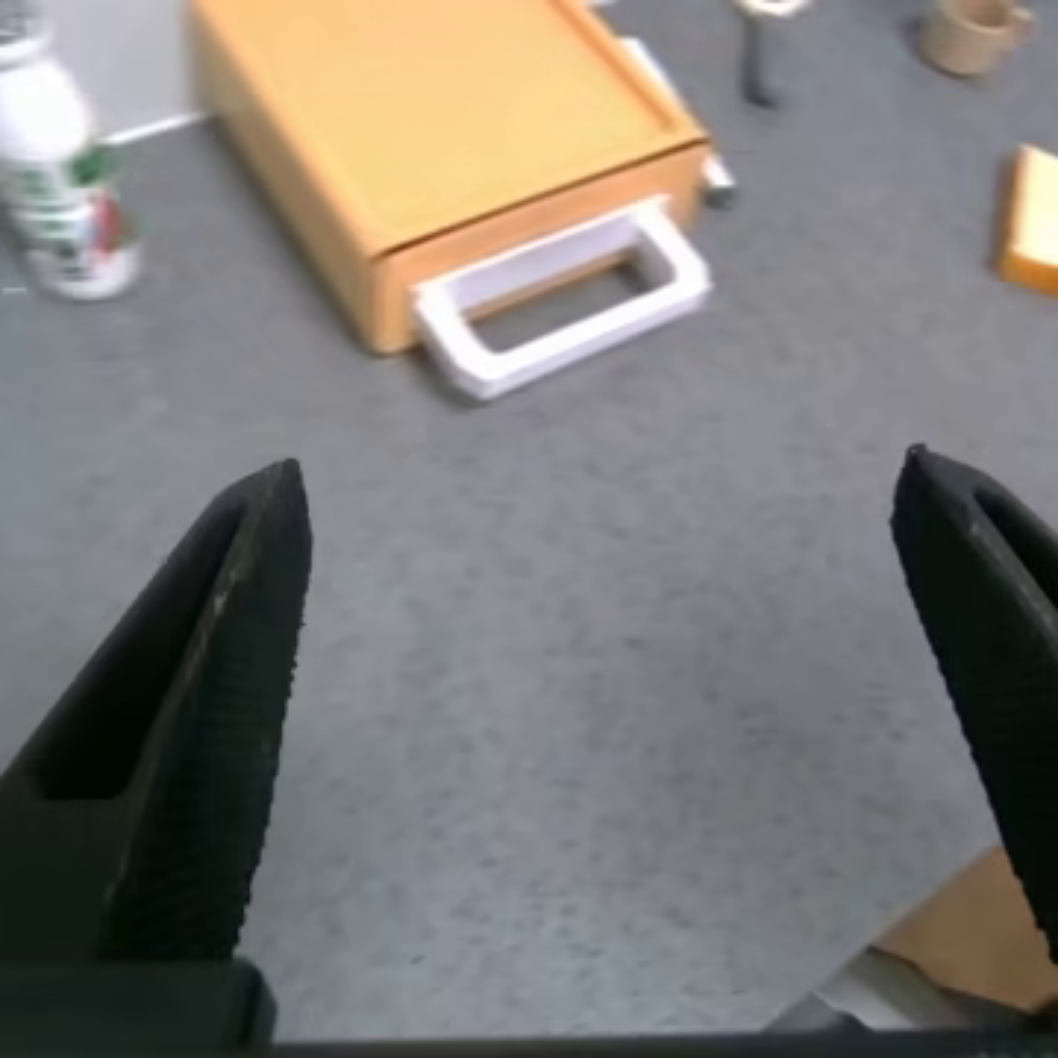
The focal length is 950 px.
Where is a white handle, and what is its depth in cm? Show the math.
Pixel: (639, 230)
Edge pixels: (540, 238), (585, 356)
Size in the image = √((585 − 540)² + (356 − 238)²) = 126 px
Real size ≈ 6.5 cm
Distance = focal length × real size ÷ size in the image = 950 × 6.5 ÷ 126 = 49.0 cm
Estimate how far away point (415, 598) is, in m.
0.432
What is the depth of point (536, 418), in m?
0.486
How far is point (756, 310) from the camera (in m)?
0.540
